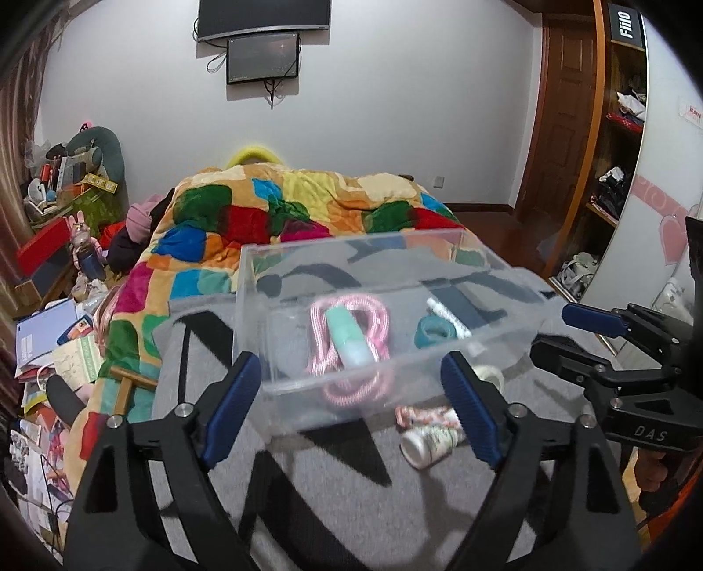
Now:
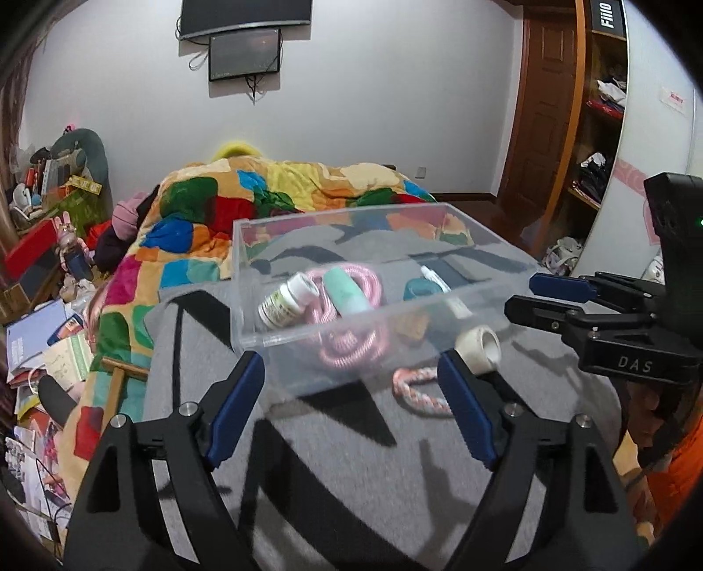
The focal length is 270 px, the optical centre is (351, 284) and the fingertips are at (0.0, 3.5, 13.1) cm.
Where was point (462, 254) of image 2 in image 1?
[475, 280]
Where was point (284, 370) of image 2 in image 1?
[286, 405]
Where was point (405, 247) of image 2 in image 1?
[419, 270]
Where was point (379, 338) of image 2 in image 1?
[383, 379]
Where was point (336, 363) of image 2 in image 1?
[337, 402]
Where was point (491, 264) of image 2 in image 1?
[505, 293]
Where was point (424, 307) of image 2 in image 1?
[430, 355]
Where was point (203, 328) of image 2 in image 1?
[208, 351]
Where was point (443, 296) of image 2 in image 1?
[458, 343]
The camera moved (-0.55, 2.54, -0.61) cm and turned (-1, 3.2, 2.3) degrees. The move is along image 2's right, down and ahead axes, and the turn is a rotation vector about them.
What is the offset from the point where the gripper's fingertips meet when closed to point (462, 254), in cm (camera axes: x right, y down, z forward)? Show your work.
In image 1: (475, 280)
Lens distortion: too large to triangulate
Depth by eye ~ 31.4 cm
Right of the camera ~ 13.7 cm
Down from the camera ~ -3.8 cm
Offset = (right, down, depth) - fingertips = (13.7, -3.8, 31.4) - (0.0, 3.5, 13.1) = (13.7, -7.3, 18.3) cm
Between the fingers? no
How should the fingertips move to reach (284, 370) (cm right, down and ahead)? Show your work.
In image 1: (286, 405)
Lens distortion: too large to triangulate
Depth by eye ~ 15.4 cm
Right of the camera ~ -4.1 cm
Down from the camera ~ 5.2 cm
Offset = (right, down, depth) - fingertips = (-4.1, 5.2, 15.4) - (0.0, 3.5, 13.1) = (-4.1, 1.7, 2.3) cm
Between the fingers? no
